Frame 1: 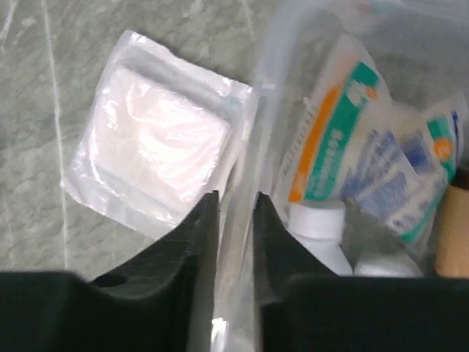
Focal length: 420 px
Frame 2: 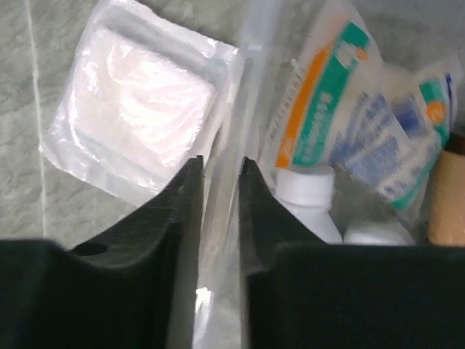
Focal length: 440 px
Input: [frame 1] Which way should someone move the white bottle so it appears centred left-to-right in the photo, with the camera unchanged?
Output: Left.
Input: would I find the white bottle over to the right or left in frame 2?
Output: Right.
